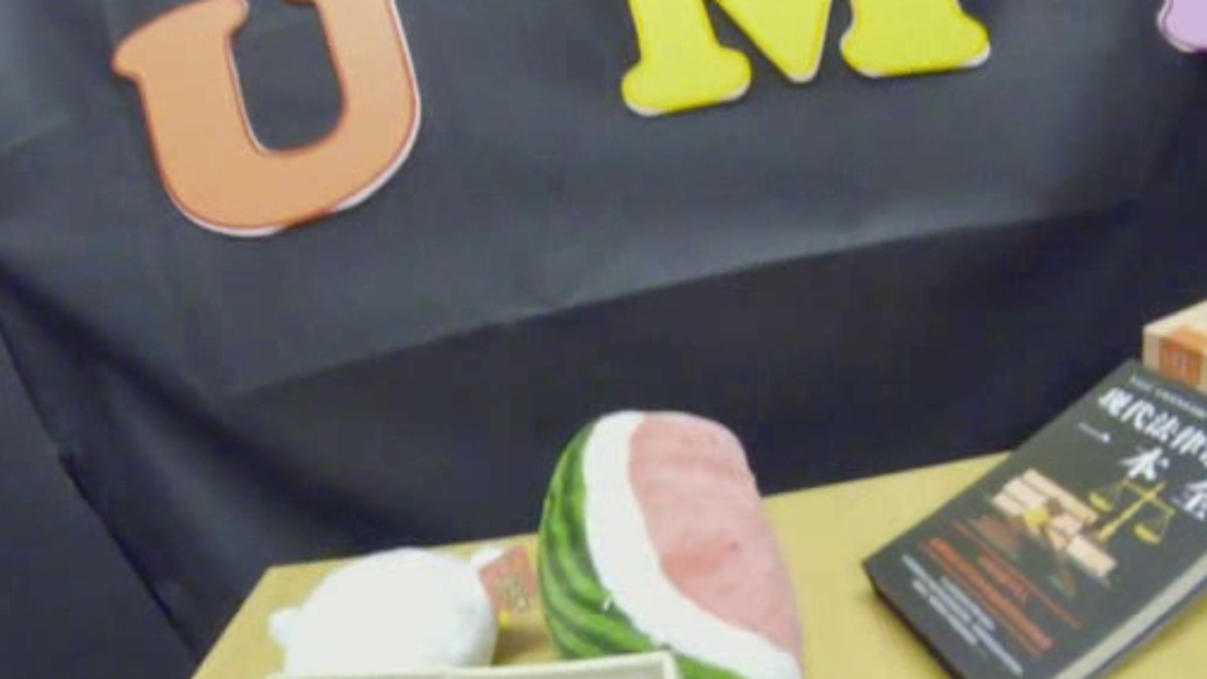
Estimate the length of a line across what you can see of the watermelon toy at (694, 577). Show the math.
Actual span: about 14.1 cm
Opposite edges: (547, 627), (778, 550)
Span in the image = sqrt((778 - 547)^2 + (627 - 550)^2) = 243 px
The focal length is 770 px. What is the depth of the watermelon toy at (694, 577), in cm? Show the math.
Depth = focal length * actual span / span in the image = 770 * 14.1 / 243 = 44.7 cm
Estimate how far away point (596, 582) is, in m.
0.401
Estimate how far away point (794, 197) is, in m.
0.629
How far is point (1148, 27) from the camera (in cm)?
48.7
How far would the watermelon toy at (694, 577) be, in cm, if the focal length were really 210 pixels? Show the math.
Depth = focal length * actual span / span in the image = 210 * 14.1 / 243 = 12.2 cm
